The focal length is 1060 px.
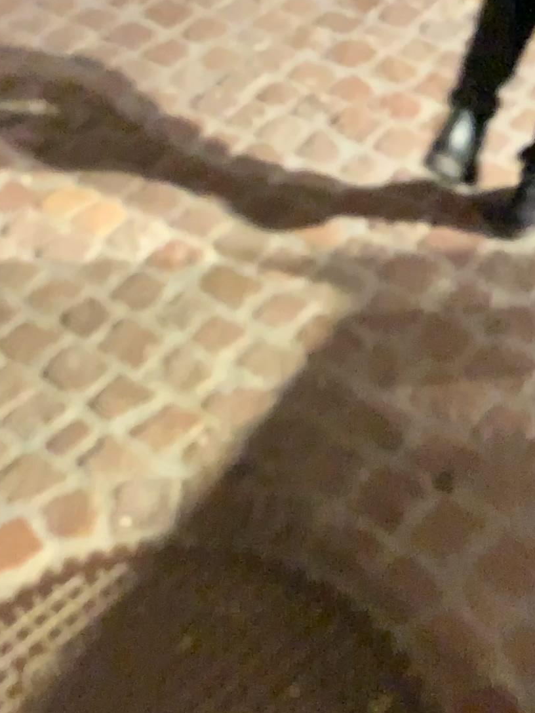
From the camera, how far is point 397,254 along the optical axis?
1963 mm

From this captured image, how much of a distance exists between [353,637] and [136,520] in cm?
36

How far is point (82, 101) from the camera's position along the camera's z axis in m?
2.33

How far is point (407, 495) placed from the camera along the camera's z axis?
1.57m

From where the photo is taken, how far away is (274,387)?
173cm

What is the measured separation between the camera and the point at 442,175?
1.90 meters

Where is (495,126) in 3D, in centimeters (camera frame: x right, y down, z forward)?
(42, -43, 203)

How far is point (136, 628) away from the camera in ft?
4.65

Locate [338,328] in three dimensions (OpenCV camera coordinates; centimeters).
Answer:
(12, -5, 182)

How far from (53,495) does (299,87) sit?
1.19 metres

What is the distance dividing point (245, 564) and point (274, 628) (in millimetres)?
110

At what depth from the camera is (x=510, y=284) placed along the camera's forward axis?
1.91 meters

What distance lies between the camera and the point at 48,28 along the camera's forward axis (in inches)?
100

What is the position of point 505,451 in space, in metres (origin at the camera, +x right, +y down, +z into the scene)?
(0.36, 0.14, 1.63)

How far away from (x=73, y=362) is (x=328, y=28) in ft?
3.92

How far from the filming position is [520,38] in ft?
6.11
